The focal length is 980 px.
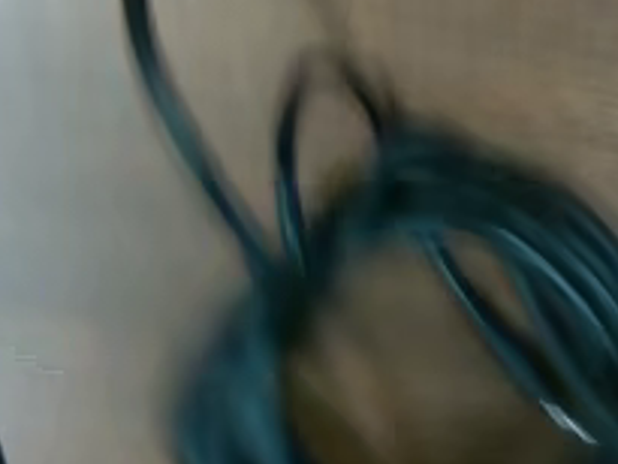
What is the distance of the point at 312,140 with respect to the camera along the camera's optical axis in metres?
0.182

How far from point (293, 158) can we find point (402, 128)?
0.021 meters

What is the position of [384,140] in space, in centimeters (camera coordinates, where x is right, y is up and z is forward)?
(1.4, 1.7, 18.2)

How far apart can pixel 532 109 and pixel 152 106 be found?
69 mm

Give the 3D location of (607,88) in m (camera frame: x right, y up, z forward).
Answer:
(0.057, 0.027, 0.178)

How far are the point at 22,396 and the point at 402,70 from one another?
9.2 centimetres

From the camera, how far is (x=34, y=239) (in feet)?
0.616

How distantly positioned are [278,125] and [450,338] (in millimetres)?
53

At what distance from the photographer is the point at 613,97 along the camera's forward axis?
17.9 cm

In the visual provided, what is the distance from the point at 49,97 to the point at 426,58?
0.067 m

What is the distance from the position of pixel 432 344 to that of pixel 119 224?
0.063 meters

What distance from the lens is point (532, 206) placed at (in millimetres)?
184

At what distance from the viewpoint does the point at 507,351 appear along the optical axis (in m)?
0.193

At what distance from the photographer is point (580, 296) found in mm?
189

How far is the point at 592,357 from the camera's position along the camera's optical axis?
0.193 m

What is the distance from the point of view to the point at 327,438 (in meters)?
0.198

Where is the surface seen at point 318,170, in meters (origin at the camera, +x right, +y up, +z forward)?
(0.002, 0.012, 0.183)

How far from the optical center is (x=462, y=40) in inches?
6.96
